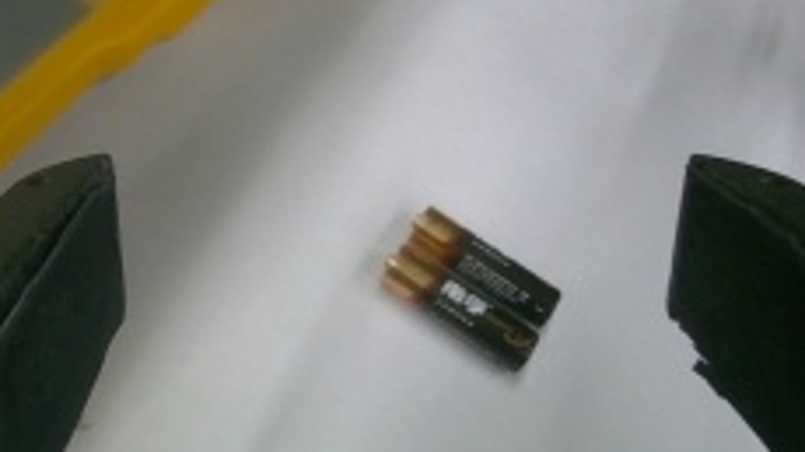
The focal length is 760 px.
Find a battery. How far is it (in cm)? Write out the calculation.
Location: (442, 240)
Opposite edges: (415, 221), (552, 312)
Apparent span = sqrt((552 - 415)**2 + (312 - 221)**2) = 164 px
Real span ~ 4.9 cm
Depth = focal length * real span / apparent span = 760 * 4.9 / 164 = 22.7 cm
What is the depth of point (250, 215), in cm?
24.3
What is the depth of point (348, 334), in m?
0.229
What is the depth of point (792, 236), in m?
0.072
